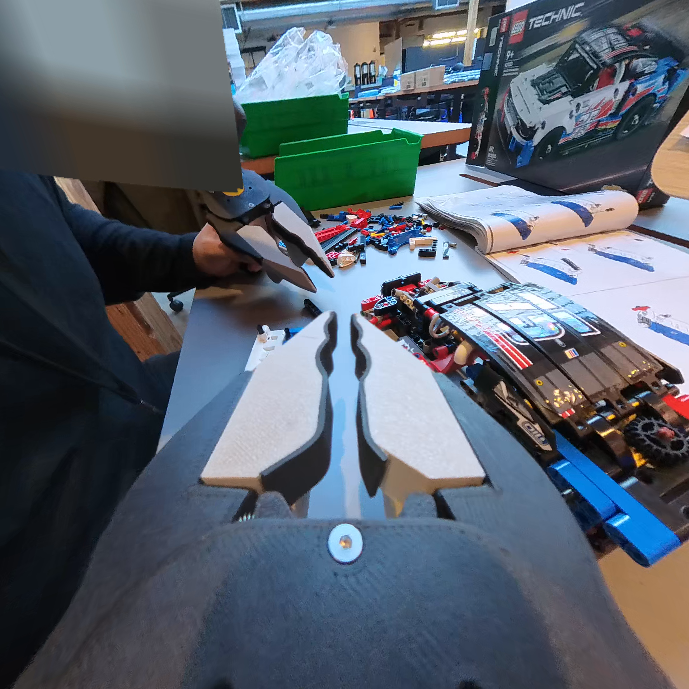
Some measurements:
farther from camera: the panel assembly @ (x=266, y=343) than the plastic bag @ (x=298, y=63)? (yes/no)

No.

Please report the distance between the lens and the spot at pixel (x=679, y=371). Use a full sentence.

Seen from the camera, the spot at pixel (x=679, y=371) lies at a depth of 14.2cm.

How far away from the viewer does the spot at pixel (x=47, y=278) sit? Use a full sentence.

Relative to the camera, the spot at pixel (x=47, y=278) sits at a depth of 21.6cm.

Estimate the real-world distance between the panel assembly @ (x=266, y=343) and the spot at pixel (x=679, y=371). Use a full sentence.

Going straight from the panel assembly @ (x=266, y=343) to the spot at pixel (x=679, y=371) covers 27.4cm.

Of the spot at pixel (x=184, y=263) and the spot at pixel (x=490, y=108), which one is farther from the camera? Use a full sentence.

Comparing the spot at pixel (x=184, y=263) and the spot at pixel (x=490, y=108), the more distant object is the spot at pixel (x=490, y=108).

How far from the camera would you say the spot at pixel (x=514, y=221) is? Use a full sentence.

The spot at pixel (x=514, y=221) appears at a camera distance of 35.7cm.

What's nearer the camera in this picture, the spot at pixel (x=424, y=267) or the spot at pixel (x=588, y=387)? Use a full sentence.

Depth-wise, of the spot at pixel (x=424, y=267) and the spot at pixel (x=588, y=387), the nearer is the spot at pixel (x=588, y=387).

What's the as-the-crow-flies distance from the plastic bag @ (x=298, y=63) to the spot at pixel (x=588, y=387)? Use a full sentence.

Measured in 3D, the distance from the plastic bag @ (x=298, y=63) to the spot at pixel (x=588, y=387) is 89.1cm.

